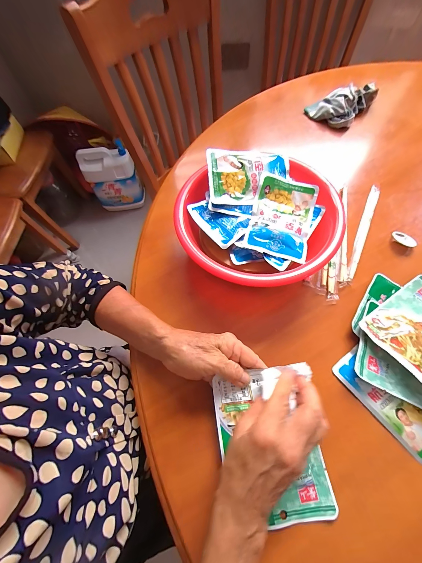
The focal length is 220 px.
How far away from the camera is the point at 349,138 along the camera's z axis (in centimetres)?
48.7

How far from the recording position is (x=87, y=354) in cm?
31.0

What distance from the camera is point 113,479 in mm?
234

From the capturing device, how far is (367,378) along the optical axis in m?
0.264

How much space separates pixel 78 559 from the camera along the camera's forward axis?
0.176 metres

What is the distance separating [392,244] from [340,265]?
10.4 centimetres

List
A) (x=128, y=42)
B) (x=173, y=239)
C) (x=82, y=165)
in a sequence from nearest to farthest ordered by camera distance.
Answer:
1. (x=173, y=239)
2. (x=128, y=42)
3. (x=82, y=165)

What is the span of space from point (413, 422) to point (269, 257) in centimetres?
25.2

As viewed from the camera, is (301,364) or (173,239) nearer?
(301,364)

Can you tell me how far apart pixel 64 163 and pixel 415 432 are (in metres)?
1.480

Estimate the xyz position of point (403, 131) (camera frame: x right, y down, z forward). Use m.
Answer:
(0.425, -0.332, 0.491)

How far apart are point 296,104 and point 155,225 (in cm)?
46.8

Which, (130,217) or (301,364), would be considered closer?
(301,364)

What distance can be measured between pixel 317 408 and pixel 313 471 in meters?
0.096

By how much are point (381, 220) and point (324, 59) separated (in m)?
1.118

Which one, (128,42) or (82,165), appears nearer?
(128,42)

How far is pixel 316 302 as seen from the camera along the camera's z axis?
12.78 inches

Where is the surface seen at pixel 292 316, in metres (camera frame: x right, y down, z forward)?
(0.116, 0.050, 0.318)

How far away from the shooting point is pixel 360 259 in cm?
35.1

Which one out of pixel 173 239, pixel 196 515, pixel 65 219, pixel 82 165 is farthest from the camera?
pixel 65 219

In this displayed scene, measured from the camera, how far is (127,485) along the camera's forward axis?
24.9cm

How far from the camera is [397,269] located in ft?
1.130

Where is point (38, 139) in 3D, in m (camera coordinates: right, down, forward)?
(-0.749, -0.614, 0.962)
